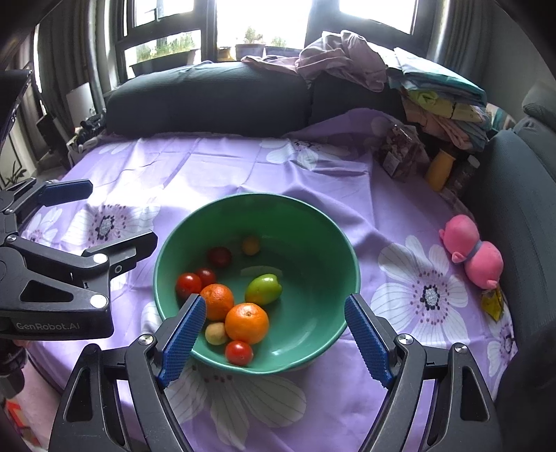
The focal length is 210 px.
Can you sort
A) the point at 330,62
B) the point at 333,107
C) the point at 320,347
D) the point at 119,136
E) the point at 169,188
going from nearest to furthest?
1. the point at 320,347
2. the point at 169,188
3. the point at 330,62
4. the point at 333,107
5. the point at 119,136

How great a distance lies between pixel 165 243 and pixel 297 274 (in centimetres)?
16.5

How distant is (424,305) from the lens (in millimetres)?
267

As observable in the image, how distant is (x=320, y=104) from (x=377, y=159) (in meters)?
0.213

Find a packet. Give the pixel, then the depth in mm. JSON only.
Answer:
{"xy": [399, 153], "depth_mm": 421}

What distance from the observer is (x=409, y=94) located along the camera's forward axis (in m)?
0.392

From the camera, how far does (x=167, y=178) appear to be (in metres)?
0.380

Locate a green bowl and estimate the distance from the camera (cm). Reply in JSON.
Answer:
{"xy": [326, 243], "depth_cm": 24.5}

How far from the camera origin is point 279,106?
51.0 cm

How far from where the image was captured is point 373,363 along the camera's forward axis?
0.250 feet

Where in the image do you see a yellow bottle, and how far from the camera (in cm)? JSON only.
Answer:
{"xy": [439, 170], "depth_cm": 45.4}

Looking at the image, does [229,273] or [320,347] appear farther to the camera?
[229,273]

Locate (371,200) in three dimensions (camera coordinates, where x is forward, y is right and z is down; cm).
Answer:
(39.7, 19.1, -7.8)

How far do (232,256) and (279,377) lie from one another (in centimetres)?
16.7

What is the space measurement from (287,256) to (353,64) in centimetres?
51.2

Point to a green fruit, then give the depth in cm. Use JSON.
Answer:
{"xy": [263, 289], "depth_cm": 23.2}

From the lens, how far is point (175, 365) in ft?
0.235

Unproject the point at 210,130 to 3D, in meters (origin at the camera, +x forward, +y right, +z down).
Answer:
(0.550, -0.195, -0.318)

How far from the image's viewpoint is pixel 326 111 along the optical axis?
497 mm

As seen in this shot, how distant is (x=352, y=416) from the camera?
165 mm

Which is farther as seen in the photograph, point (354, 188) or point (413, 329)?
point (354, 188)

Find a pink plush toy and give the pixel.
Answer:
(476, 250)
